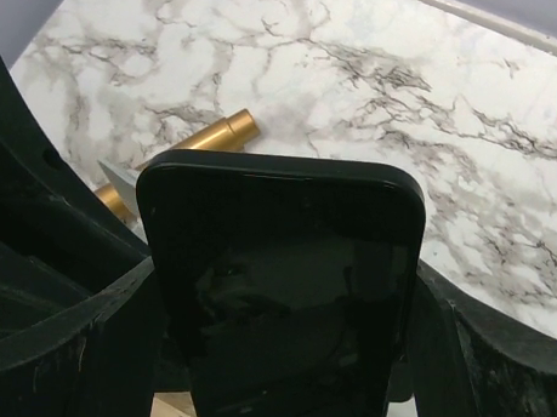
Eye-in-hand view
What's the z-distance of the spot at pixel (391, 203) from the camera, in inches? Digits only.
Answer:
4.3
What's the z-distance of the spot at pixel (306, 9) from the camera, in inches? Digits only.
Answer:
18.0
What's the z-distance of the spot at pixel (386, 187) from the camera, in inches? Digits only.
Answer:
4.2
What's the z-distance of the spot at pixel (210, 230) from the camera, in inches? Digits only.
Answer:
4.8
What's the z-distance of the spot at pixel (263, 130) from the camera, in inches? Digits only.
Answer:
17.2
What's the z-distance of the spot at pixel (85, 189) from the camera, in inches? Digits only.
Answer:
6.7
